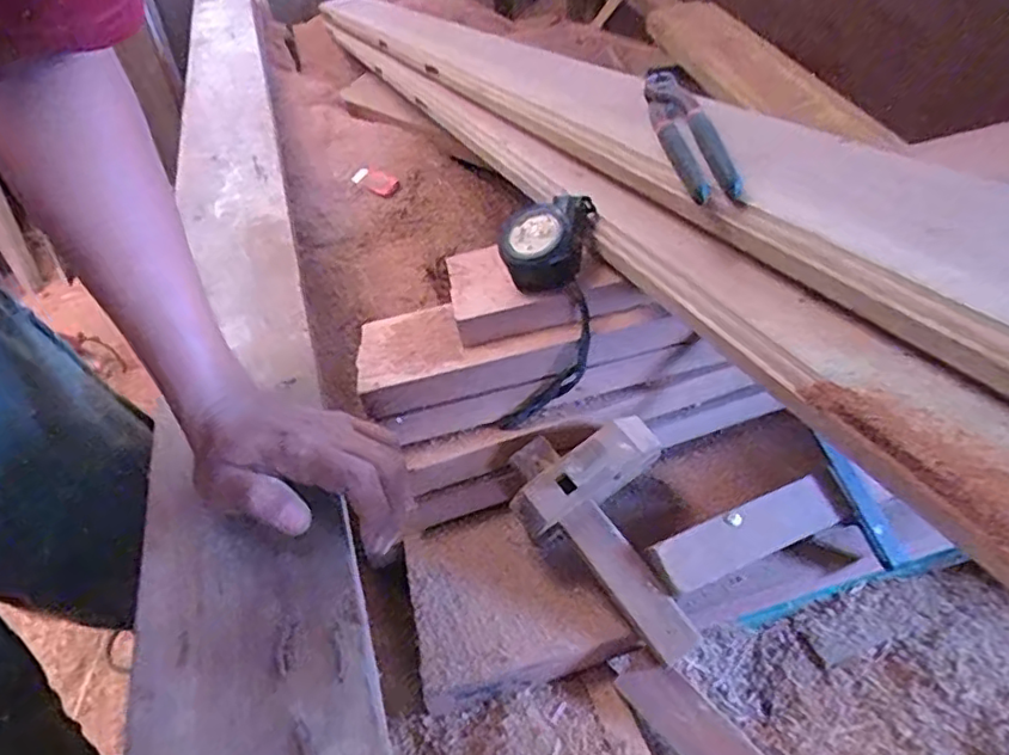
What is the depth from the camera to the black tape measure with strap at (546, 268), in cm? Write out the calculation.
Edge pixels: (535, 203), (521, 424)
Physical size across the line of sight ≈ 15.6 cm
Size in the image = sqrt((535 - 521)^2 + (424 - 203)^2) = 221 px
Focal length ≈ 680 px
Distance = focal length * physical size / size in the image = 680 * 15.6 / 221 = 48.0 cm
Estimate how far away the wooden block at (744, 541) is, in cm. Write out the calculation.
Edge pixels: (658, 575), (833, 494)
Physical size across the line of sight ≈ 11.8 cm
Size in the image = sqrt((833 - 658)^2 + (575 - 494)^2) = 193 px
Distance = focal length * physical size / size in the image = 680 * 11.8 / 193 = 41.6 cm
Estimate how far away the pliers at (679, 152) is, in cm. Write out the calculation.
Edge pixels: (659, 69), (734, 202)
Physical size across the line of sight ≈ 10.3 cm
Size in the image = sqrt((734 - 659)^2 + (202 - 69)^2) = 153 px
Distance = focal length * physical size / size in the image = 680 * 10.3 / 153 = 45.8 cm
